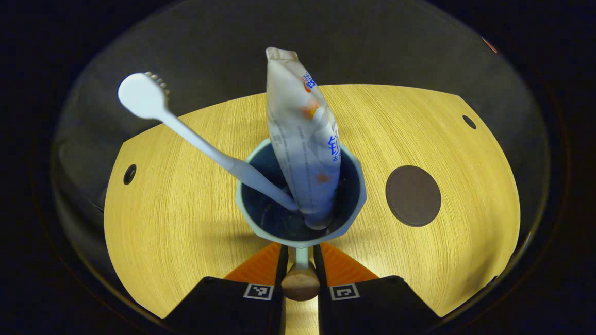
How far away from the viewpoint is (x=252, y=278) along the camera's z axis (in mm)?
72

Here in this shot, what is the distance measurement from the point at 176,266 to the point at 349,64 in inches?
21.20

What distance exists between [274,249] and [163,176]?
0.955ft

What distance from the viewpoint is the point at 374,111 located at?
29.8 cm

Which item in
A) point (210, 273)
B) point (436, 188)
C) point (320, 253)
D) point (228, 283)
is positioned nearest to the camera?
point (228, 283)

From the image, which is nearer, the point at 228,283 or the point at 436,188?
the point at 228,283

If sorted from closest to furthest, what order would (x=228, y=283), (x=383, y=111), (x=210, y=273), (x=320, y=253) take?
1. (x=228, y=283)
2. (x=320, y=253)
3. (x=210, y=273)
4. (x=383, y=111)

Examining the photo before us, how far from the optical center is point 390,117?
0.290 metres

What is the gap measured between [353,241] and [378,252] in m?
0.042

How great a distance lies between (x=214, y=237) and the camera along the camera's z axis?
19.5cm

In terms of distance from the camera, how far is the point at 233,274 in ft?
0.243

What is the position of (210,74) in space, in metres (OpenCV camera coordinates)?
(-0.165, -0.201, 0.232)

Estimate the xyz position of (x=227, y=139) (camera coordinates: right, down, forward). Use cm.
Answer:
(-12.8, -5.9, 27.8)

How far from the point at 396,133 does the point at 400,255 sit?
24.0 cm

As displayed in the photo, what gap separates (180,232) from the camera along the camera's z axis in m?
0.196

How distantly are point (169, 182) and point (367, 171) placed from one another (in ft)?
1.149

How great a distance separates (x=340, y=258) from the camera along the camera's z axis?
0.308 ft

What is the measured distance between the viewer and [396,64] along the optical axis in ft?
0.874

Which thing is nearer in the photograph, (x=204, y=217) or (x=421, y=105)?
(x=204, y=217)

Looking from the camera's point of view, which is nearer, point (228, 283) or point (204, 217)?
point (228, 283)

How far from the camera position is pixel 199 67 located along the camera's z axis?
205 millimetres

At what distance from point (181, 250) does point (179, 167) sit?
0.564 feet

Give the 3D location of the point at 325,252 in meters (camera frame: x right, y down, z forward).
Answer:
(0.021, 0.072, 0.108)
